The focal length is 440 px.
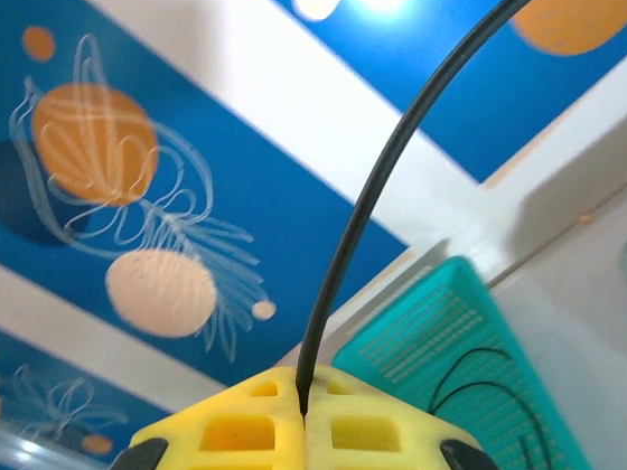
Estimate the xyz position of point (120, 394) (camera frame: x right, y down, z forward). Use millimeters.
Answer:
(-353, 292, 788)

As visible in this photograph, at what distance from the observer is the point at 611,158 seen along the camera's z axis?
22.06 inches

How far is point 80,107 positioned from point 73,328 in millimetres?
375

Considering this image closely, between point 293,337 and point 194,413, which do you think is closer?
point 194,413

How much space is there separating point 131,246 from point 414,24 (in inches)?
18.41

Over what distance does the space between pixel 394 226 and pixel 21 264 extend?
55.0cm

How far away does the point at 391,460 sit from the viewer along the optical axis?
60 millimetres

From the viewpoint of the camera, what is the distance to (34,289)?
2.171 ft

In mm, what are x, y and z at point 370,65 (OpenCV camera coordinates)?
(64, -192, 498)

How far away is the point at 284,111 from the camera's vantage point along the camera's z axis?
1.720 ft

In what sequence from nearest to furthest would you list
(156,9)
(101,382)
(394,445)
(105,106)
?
(394,445) < (156,9) < (105,106) < (101,382)

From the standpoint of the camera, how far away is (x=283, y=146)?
21.53 inches

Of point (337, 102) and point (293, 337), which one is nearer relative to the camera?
point (337, 102)

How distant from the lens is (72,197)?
1.904 feet

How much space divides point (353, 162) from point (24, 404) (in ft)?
2.50

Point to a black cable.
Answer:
(368, 189)

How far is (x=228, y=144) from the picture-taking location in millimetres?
545

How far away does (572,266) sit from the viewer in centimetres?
56.5
